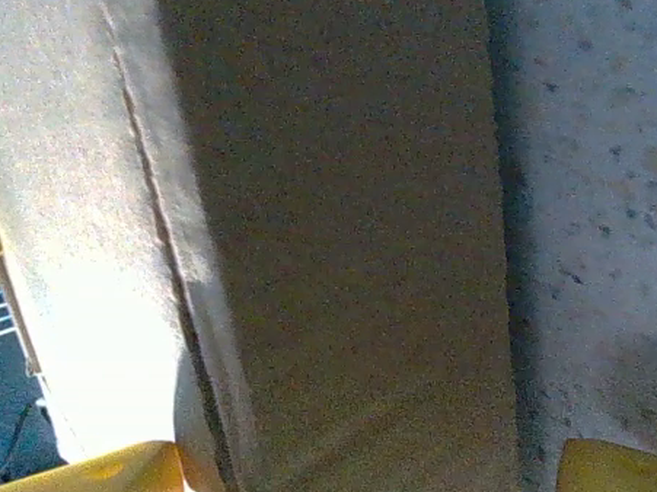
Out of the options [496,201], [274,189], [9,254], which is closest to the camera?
[274,189]

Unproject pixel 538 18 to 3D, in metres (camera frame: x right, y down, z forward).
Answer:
(0.032, -0.035, 0.086)

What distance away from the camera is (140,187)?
7.5cm

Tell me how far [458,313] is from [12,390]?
855 millimetres

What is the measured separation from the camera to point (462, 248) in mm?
84

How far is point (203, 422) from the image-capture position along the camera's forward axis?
7.8 centimetres

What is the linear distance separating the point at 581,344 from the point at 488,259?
2.6 cm

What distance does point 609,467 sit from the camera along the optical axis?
2.95 inches

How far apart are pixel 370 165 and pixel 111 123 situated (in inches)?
1.40

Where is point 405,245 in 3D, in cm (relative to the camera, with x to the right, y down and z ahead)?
(1.0, 0.0, 7.7)

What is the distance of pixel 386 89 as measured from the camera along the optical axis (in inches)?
2.79

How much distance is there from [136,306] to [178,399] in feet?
0.058

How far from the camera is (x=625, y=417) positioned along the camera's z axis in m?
0.093

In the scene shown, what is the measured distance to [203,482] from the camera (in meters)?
0.088

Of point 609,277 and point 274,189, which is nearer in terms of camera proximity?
point 274,189

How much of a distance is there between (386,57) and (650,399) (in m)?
0.069

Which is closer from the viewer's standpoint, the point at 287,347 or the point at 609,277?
the point at 287,347

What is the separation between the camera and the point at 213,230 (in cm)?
6.1

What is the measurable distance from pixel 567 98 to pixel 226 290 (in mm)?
60

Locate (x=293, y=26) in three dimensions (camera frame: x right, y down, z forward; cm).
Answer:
(-0.4, -2.4, 6.2)

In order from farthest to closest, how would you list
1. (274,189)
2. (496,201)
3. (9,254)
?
(9,254)
(496,201)
(274,189)

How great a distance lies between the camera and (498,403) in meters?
0.096

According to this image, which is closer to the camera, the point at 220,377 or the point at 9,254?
the point at 220,377
